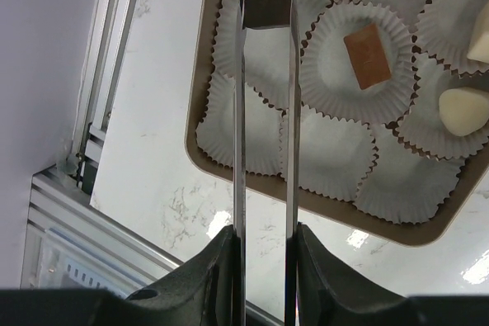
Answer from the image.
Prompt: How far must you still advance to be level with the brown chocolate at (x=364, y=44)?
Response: 12.0 centimeters.

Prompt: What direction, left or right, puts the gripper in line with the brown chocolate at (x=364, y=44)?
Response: Right.

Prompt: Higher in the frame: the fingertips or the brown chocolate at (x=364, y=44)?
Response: The brown chocolate at (x=364, y=44).

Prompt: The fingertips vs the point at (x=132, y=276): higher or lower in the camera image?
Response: Higher.

